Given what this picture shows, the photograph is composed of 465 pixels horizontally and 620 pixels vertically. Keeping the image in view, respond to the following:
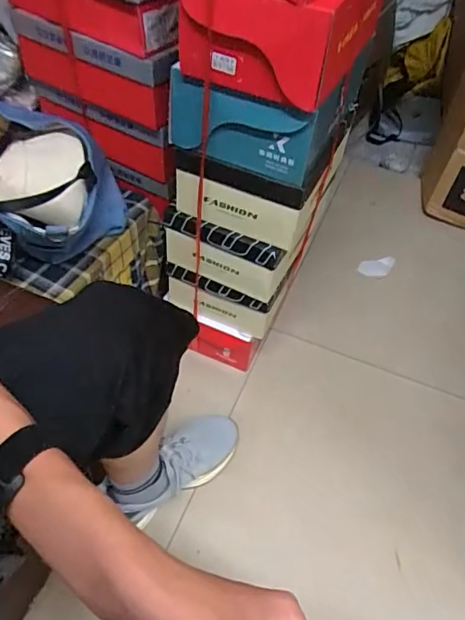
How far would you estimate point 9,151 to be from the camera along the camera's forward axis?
0.65 meters

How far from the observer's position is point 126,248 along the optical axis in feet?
2.75

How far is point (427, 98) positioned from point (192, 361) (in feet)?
4.33

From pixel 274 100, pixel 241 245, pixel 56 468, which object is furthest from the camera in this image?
pixel 241 245

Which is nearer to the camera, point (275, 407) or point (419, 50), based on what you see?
point (275, 407)

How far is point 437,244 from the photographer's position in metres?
1.34

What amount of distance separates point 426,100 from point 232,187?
128.8cm

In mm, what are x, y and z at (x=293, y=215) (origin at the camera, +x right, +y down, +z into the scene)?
(92, -143, 718)

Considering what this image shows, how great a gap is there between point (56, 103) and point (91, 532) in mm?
871

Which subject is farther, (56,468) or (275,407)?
(275,407)

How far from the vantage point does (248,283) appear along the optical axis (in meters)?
0.84

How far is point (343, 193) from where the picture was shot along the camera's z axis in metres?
1.40

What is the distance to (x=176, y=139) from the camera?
0.70 meters

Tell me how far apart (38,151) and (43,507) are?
1.759ft

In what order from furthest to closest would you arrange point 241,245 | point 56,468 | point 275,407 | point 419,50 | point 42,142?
point 419,50 → point 275,407 → point 241,245 → point 42,142 → point 56,468

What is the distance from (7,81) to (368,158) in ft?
3.93

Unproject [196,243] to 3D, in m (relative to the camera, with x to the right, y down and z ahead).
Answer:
(-0.061, -0.115, 0.826)

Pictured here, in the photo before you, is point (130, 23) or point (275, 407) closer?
point (130, 23)

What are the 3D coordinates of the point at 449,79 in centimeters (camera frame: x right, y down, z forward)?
(74.4, -79.2, 162.1)

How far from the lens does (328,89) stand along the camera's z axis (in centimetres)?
58.3

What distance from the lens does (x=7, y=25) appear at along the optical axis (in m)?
0.87

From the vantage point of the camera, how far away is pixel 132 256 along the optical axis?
869mm

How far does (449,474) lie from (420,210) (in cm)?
77.6
